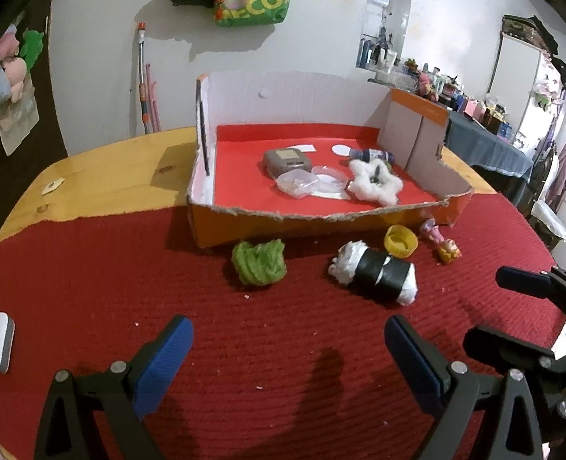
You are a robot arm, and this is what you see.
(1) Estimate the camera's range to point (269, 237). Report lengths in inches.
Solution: 7.0
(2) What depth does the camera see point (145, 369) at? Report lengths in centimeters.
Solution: 5.9
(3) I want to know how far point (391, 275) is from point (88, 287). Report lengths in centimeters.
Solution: 23.5
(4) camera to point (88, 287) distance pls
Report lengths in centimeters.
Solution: 14.2
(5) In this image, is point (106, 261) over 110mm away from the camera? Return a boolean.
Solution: True
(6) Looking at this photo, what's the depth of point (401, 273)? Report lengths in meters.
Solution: 0.151
